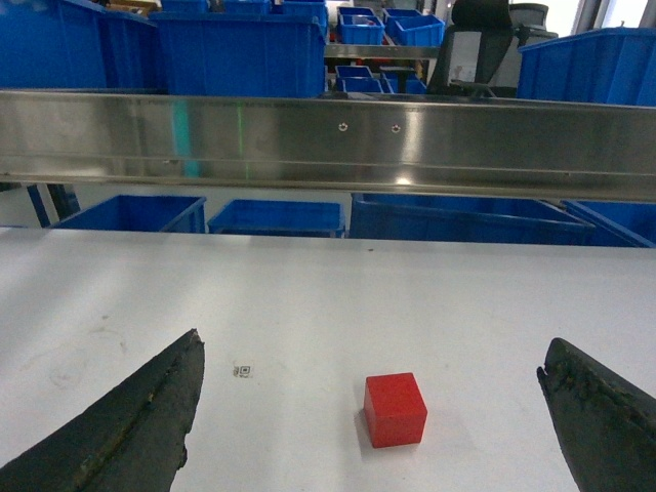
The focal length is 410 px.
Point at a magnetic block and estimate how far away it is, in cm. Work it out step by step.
Position in the image: (395, 409)
Opposite edges: (392, 374), (399, 445)
Span in the image = √((399 − 392)² + (445 − 374)²) = 71 px
Actual span ≈ 4.9 cm
Distance = focal length × actual span / span in the image = 410 × 4.9 / 71 = 28.3 cm
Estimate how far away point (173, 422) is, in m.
0.083
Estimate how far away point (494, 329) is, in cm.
40.6
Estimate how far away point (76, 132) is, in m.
0.451
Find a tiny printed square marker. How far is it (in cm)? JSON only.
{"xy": [243, 370], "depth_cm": 34.7}
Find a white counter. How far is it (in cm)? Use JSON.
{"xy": [309, 297], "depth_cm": 43.8}
